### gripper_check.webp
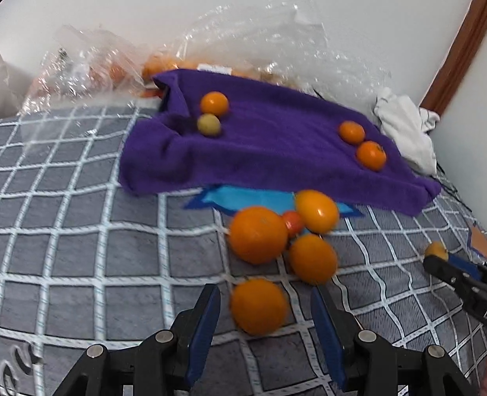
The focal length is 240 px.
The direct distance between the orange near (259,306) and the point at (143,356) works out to 0.070 meters.
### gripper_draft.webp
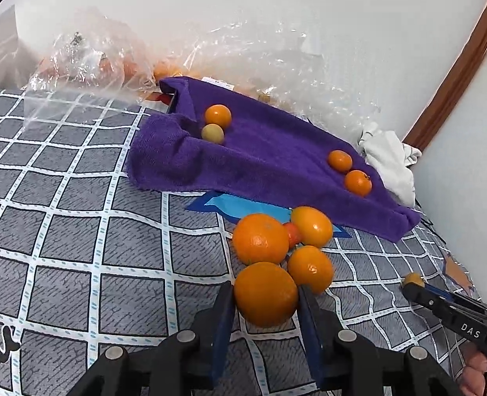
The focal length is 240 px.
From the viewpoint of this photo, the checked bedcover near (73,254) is 0.110 meters away.
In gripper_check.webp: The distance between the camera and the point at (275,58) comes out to 0.410 meters.
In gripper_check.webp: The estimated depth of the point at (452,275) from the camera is 0.141 meters.
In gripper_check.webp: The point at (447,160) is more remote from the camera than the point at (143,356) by 0.466 meters.
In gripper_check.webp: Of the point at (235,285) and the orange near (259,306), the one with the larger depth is the point at (235,285).
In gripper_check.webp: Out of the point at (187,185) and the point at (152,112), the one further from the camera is the point at (152,112).
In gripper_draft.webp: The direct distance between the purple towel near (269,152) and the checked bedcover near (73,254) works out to 0.252 meters.
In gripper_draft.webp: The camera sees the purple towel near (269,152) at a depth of 0.308 meters.
